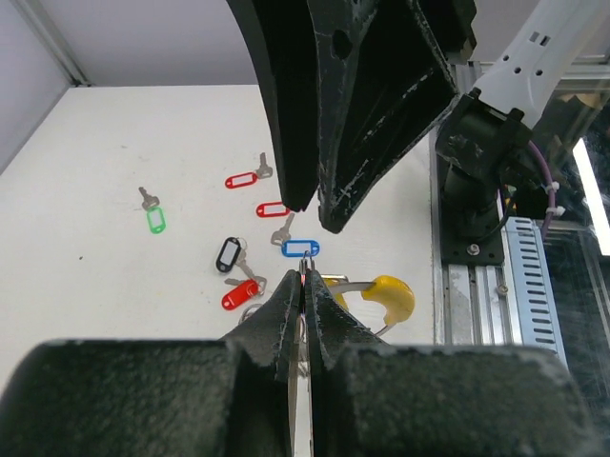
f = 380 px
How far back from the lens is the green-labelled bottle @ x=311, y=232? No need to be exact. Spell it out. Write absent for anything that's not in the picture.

absent

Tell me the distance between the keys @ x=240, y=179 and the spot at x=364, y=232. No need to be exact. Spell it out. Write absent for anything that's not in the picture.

Eight inches

